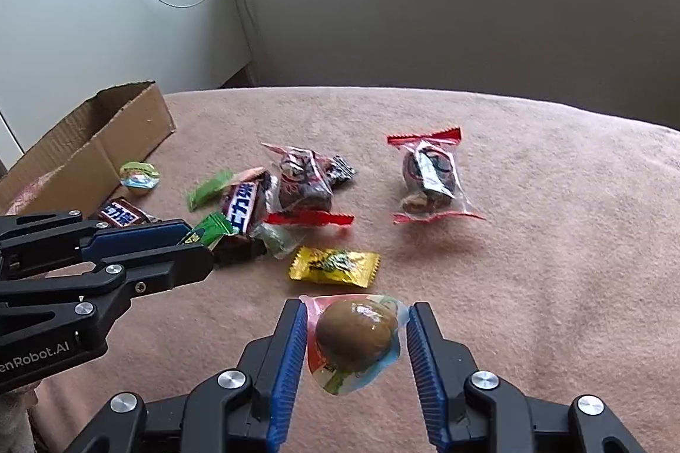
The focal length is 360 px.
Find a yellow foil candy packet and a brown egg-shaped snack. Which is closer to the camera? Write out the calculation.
Yellow foil candy packet: at (316, 265), depth ≈ 20.1 cm
Brown egg-shaped snack: at (352, 332), depth ≈ 10.6 cm
Depths: 10.6 < 20.1
Closer to the camera: brown egg-shaped snack
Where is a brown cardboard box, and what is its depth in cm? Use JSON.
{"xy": [123, 122], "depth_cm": 29.7}
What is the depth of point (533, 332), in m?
0.160
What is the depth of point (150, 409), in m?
0.065
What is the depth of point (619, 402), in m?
0.122
